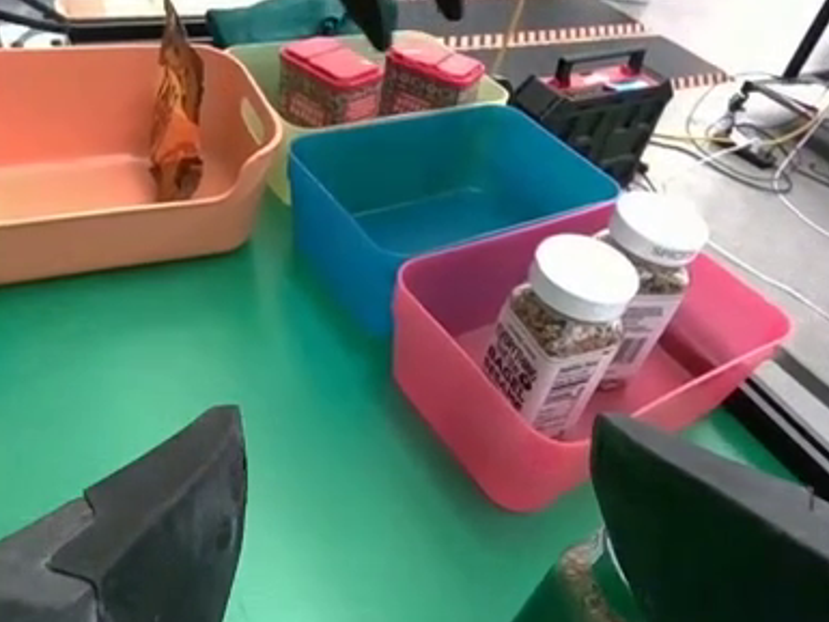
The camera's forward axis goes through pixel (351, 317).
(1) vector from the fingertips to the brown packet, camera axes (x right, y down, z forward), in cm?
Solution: (-11.6, -13.2, 29.7)
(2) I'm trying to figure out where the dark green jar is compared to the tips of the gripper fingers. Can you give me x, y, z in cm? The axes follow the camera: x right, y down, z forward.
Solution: (6.1, 7.2, 10.9)
